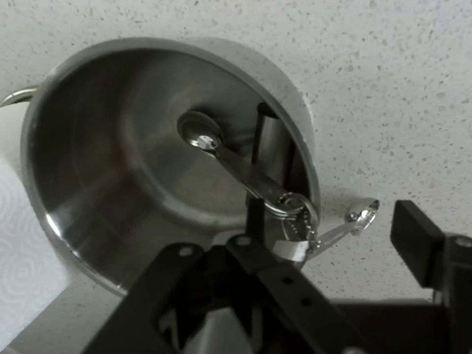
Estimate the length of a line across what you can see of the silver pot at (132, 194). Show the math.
Actual size ~ 18.8 cm
Edge pixels: (31, 202), (295, 88)
Apparent size = sqrt((295 - 31)**2 + (202 - 88)**2) = 288 px
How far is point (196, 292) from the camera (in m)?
0.111
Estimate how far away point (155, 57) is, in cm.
25.3
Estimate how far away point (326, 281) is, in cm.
33.7
